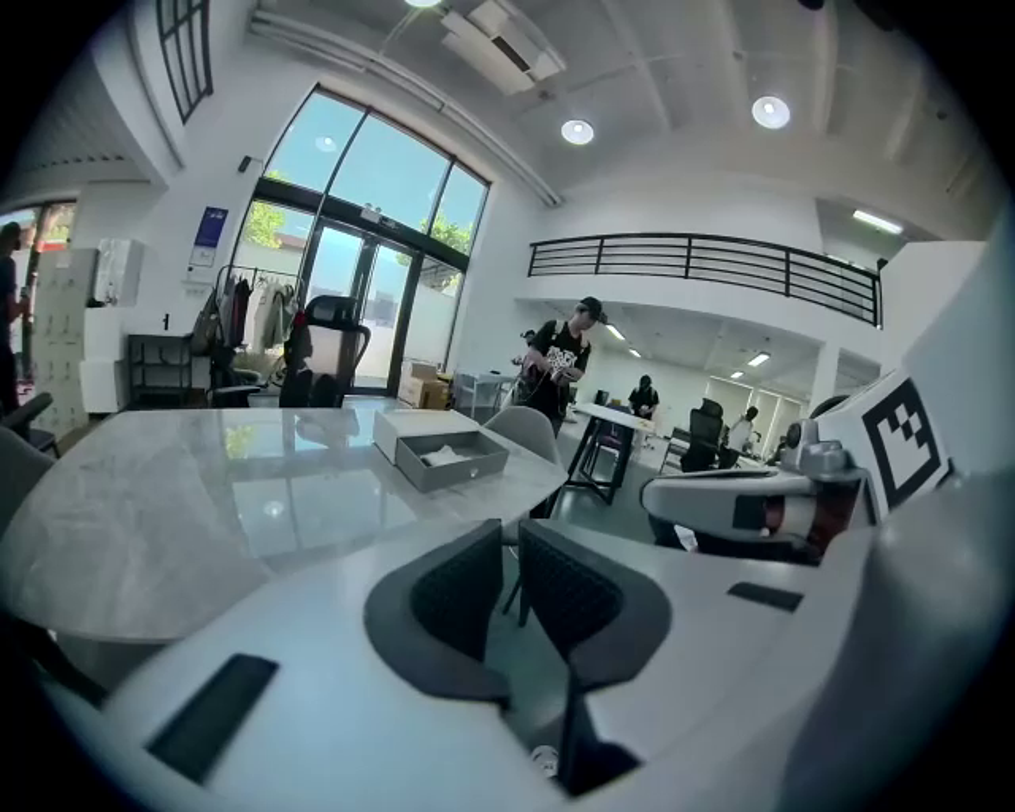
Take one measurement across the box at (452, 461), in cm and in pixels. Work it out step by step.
Actual size ~ 24.7 cm
Edges: (397, 466), (506, 457)
Size in pixels = sqrt((506 - 397)**2 + (466 - 457)**2) = 109 px
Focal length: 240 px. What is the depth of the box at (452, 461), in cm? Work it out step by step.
Depth = focal length * actual size / size in pixels = 240 * 24.7 / 109 = 54.4 cm
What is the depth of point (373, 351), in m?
3.331
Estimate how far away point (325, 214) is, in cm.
216.8
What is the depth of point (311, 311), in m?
1.010
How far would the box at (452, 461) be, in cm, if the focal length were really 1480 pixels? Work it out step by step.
Depth = focal length * actual size / size in pixels = 1480 * 24.7 / 109 = 335.4 cm
